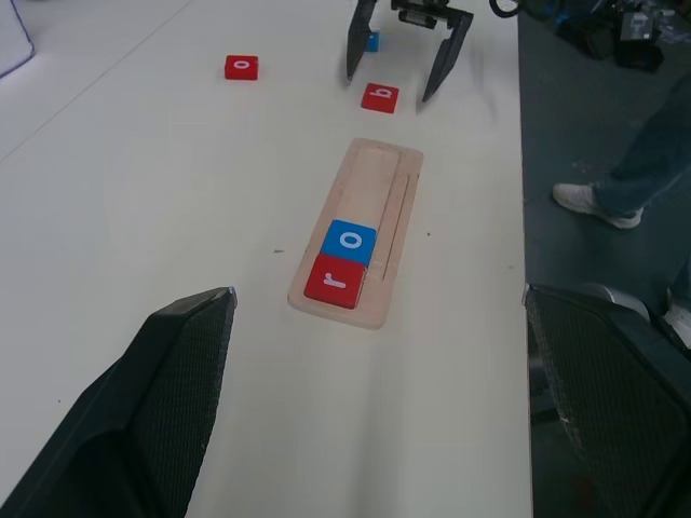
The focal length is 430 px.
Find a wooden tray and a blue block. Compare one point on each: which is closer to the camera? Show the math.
Wooden tray: at (375, 183), depth ≈ 33.8 cm
Blue block: at (349, 242), depth ≈ 29.2 cm
Depths: 29.2 < 33.8
Closer: blue block
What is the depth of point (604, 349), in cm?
7.3
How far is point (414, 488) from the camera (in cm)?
20.6
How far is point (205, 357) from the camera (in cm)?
8.2
